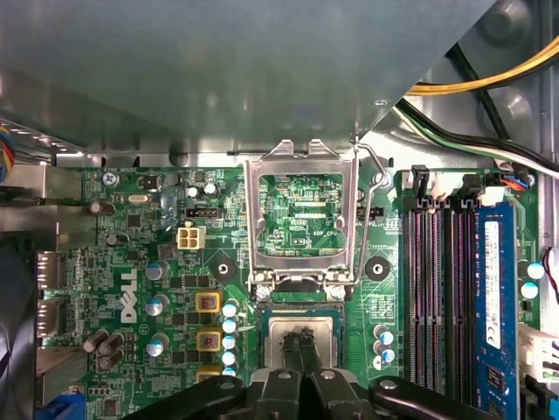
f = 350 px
Now determine: the spot at (452,295) or the close grey panel at pixel (218,69), which is farther from the camera?
A) the spot at (452,295) B) the close grey panel at pixel (218,69)
A
Compute the norm of the vector from the close grey panel at pixel (218,69) to the spot at (465,280).
A) 14.6 centimeters B) 7.5 centimeters
A
What's the range from the camera to the spot at (212,68)?
A) 2.4 centimeters B) 8.1 centimeters C) 1.3 centimeters D) 4.4 centimeters
B
Tell me how far it is between the spot at (0,236) and the spot at (110,97).
A) 5.5 centimeters B) 7.9 centimeters
A
Camera distance of the spot at (465,280)?
A) 29.5 centimeters B) 16.3 centimeters
B
What's the z-distance of the spot at (0,236) from the camera?
A) 14.7 centimeters B) 7.4 centimeters C) 10.4 centimeters
C
